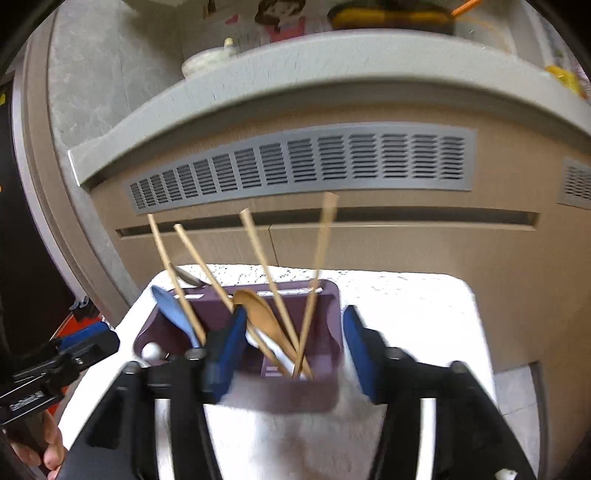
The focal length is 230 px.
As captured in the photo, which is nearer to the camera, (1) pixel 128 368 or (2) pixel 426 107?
(1) pixel 128 368

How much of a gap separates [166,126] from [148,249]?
31.3 centimetres

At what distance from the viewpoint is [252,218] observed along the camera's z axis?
1.152 ft

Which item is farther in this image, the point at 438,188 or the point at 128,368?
the point at 438,188

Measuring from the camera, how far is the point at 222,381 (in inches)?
2.83

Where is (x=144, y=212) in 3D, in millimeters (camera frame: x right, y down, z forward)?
(-308, -78, 391)

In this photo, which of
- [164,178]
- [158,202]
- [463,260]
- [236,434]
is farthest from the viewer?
[158,202]

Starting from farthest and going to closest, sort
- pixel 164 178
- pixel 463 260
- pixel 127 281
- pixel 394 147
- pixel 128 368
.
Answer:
1. pixel 127 281
2. pixel 164 178
3. pixel 463 260
4. pixel 394 147
5. pixel 128 368

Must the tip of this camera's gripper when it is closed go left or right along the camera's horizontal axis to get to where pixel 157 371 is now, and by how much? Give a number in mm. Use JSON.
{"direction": "left", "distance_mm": 59}

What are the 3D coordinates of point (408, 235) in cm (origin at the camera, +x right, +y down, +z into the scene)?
(15.8, -2.2, 28.8)

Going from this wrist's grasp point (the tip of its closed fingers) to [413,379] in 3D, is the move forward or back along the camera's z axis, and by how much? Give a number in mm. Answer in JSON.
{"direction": "back", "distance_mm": 63}

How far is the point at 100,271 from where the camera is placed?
1.474 feet

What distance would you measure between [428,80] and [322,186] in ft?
0.621

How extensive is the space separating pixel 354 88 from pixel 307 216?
18.7 cm

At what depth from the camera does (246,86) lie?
20.5 centimetres

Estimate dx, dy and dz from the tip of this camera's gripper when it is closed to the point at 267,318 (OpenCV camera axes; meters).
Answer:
(-0.025, 0.023, 0.063)

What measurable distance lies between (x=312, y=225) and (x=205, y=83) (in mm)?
246

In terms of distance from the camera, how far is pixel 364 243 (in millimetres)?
315

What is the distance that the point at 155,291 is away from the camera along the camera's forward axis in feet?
0.670

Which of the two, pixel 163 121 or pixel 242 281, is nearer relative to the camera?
pixel 163 121

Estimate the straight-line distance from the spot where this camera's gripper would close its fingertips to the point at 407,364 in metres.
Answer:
0.071

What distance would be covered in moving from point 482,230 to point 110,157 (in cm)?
64.7

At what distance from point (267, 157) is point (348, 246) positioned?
6.58 inches

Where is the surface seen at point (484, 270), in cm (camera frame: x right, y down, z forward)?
(31.2, 3.3, 27.6)

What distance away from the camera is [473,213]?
246 millimetres

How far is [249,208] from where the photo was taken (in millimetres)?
327

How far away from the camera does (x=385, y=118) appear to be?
0.696ft
